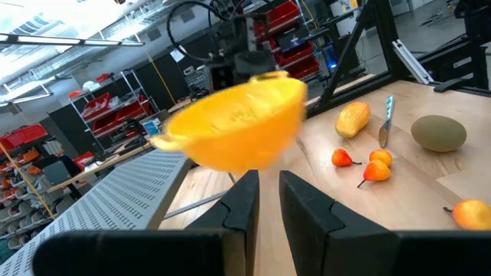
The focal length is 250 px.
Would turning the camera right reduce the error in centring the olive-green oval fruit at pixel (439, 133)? yes
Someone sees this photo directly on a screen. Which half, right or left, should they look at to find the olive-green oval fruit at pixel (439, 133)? right
